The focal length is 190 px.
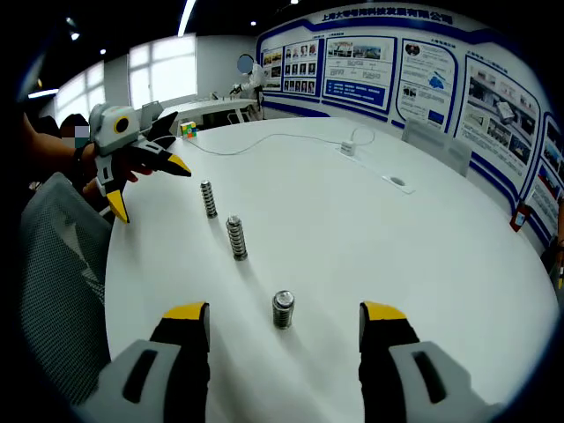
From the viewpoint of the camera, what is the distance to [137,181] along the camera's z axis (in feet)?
1.145

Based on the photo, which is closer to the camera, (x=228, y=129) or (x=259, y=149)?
(x=259, y=149)

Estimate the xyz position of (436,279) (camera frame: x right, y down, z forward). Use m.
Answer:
(0.208, 0.086, 0.181)

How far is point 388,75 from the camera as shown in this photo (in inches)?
54.77

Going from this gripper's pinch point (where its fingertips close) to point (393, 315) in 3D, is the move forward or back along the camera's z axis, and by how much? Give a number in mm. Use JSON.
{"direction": "back", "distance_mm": 50}

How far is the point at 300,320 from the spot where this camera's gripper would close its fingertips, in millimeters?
47

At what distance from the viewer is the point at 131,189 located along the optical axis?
0.322m

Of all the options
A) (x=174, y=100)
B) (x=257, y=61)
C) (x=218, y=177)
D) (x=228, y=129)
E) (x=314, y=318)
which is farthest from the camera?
(x=257, y=61)

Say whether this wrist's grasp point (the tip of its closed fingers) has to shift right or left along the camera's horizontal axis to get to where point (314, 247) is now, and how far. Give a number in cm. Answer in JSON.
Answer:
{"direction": "right", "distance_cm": 3.2}

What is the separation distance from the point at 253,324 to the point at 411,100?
2.262m

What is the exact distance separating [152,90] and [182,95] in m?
0.788

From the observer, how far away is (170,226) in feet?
0.790

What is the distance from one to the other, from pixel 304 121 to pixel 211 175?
25.77 inches

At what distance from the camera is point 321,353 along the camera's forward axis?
129 millimetres

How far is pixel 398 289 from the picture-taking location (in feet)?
0.582

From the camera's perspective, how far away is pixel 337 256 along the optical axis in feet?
0.713

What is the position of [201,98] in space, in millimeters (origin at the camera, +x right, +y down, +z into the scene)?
(-1944, -2765, 3339)

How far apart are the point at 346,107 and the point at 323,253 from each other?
260.8 centimetres

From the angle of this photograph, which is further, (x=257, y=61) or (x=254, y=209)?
(x=257, y=61)

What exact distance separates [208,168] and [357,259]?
1.166 ft

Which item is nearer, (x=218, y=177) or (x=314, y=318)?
(x=314, y=318)

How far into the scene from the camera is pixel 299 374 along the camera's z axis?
4.50 inches

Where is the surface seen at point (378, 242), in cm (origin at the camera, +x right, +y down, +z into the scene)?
(13.0, 3.6, 23.5)

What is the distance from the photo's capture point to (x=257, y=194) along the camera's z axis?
311mm

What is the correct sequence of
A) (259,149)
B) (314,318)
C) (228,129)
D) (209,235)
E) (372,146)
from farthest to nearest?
(228,129) > (372,146) > (259,149) > (209,235) > (314,318)

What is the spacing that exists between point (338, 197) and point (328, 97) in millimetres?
2739

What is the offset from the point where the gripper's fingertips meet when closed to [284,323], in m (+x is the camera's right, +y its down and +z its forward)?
(-0.005, 0.028, 0.013)
